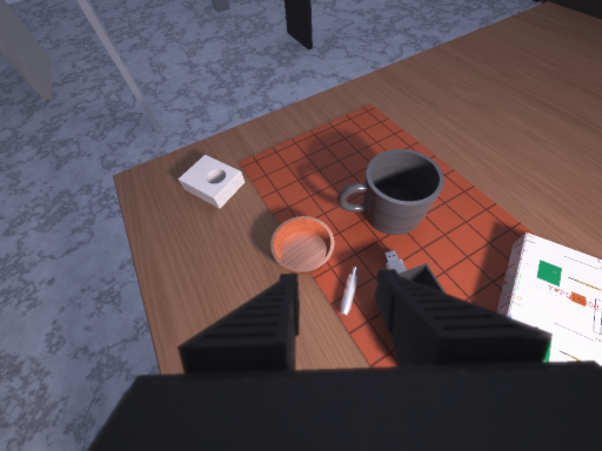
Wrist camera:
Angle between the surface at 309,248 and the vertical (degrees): 90
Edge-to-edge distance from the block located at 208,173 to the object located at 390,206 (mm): 141
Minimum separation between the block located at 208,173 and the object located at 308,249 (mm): 96
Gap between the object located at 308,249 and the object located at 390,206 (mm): 27
